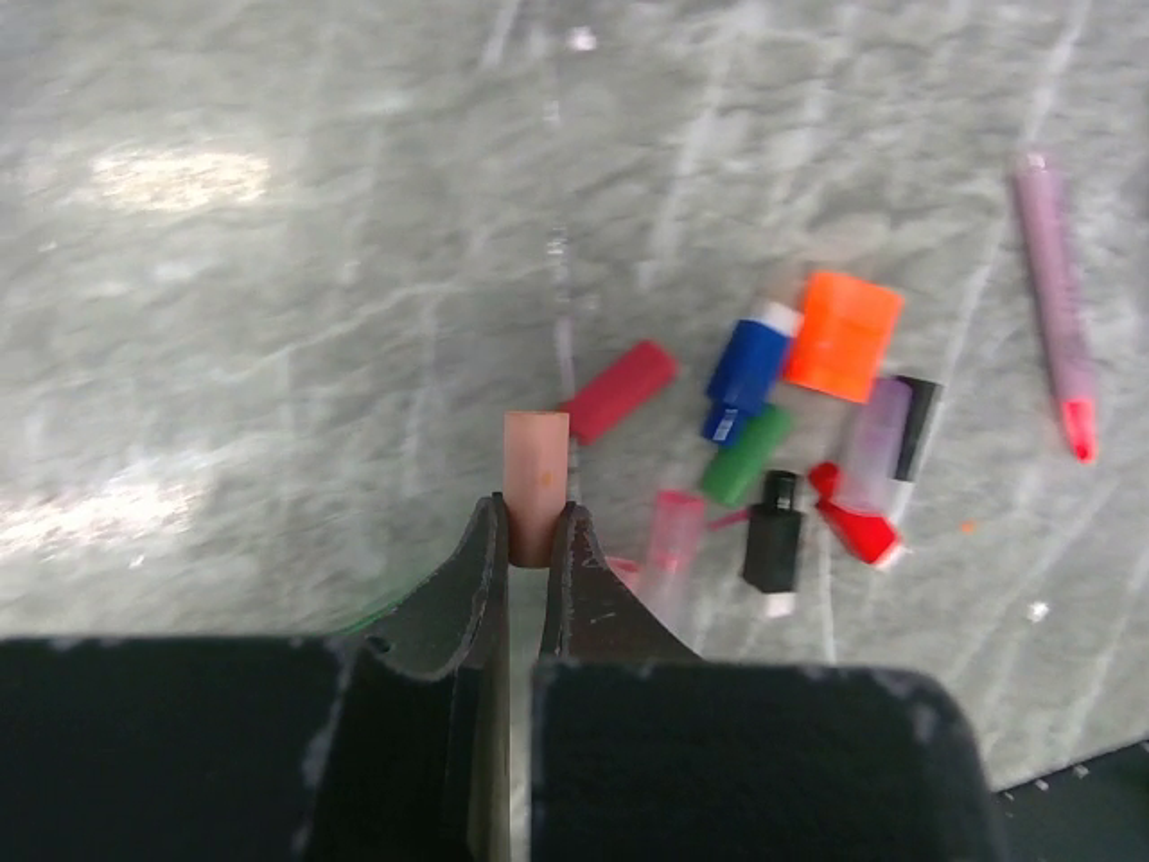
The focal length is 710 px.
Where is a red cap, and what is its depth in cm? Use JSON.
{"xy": [643, 369], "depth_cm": 17.6}
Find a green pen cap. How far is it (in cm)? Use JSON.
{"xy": [736, 467], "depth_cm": 19.0}
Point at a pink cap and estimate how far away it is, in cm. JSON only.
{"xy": [679, 512], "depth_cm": 18.8}
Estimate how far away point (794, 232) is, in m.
0.191
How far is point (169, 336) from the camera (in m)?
0.150
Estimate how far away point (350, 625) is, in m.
0.174
